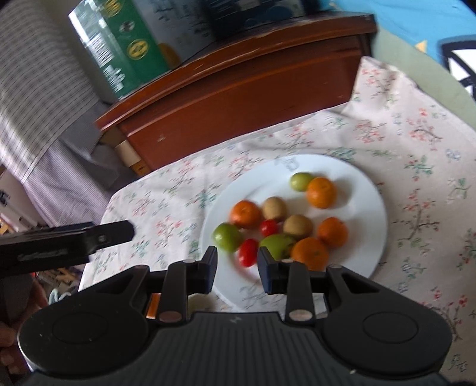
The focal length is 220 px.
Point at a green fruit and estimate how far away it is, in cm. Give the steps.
Pixel: (227, 236)
Edges: (215, 228), (239, 245)
Apparent size = √((239 - 215)² + (245 - 228)²) = 29 px
True size ≈ 3.1 cm
Depth = focal length × true size / apparent size = 220 × 3.1 / 29 = 23.5 cm
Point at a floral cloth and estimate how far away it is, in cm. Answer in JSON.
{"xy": [417, 152], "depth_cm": 20.5}
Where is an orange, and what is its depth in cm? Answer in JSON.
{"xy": [321, 193], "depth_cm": 21.1}
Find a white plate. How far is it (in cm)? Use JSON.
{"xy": [359, 207], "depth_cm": 20.3}
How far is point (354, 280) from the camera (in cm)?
7.4
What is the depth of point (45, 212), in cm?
50.2
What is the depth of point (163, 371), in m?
0.036
